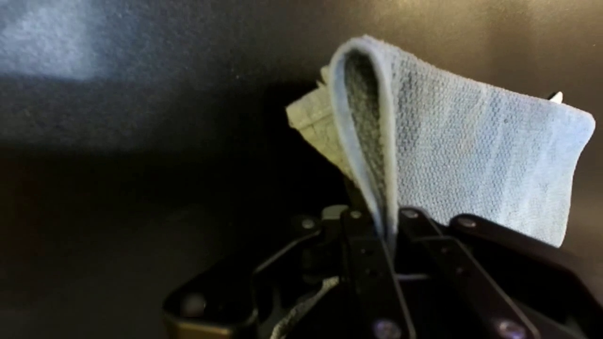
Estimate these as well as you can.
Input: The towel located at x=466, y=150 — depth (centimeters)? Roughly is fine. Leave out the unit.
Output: 25
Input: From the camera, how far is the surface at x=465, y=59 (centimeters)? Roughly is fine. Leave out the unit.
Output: 26
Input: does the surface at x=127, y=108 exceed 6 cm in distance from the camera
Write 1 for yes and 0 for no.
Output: 1
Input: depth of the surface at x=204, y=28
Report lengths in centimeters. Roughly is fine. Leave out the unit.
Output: 15
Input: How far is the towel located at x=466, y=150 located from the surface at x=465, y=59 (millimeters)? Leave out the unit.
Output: 72
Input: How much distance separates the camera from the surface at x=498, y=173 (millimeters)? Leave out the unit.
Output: 281
